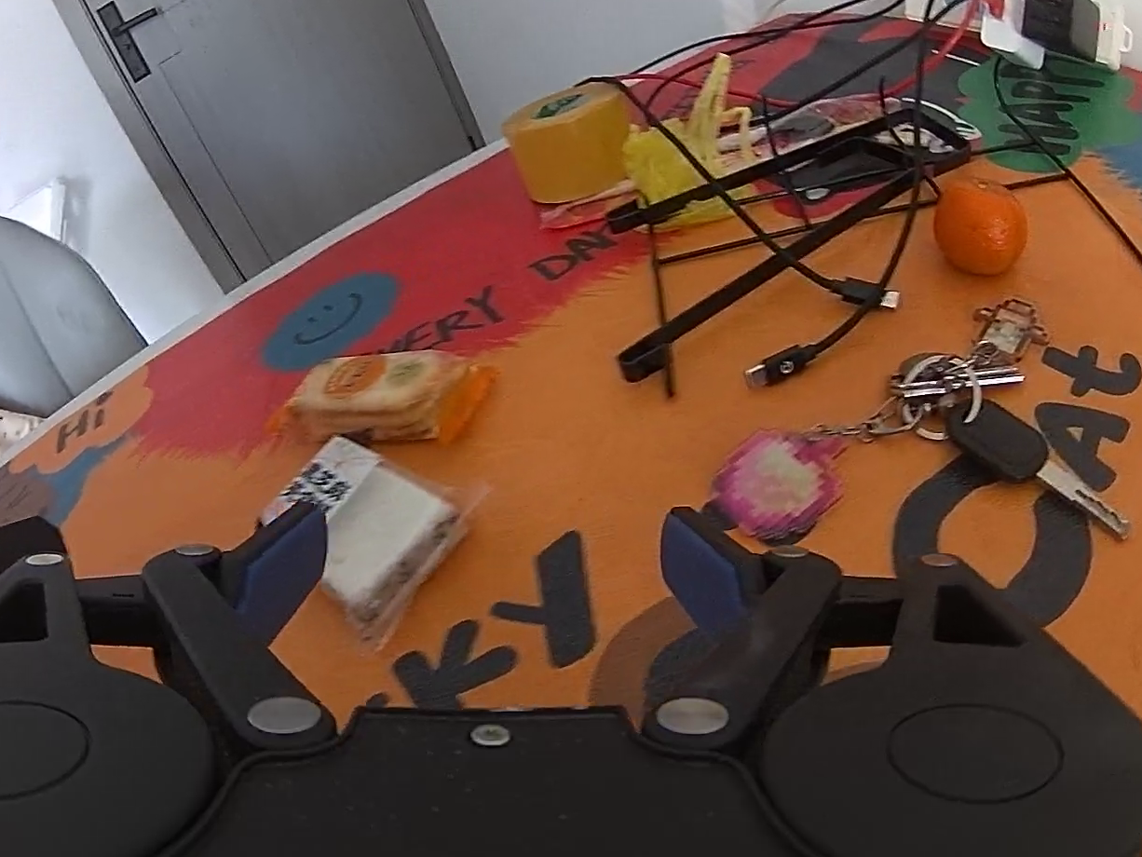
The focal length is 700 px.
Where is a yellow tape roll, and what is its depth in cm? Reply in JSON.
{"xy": [565, 139], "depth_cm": 39.4}
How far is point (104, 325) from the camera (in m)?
0.86
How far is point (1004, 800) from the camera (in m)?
0.04
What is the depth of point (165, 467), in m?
0.36
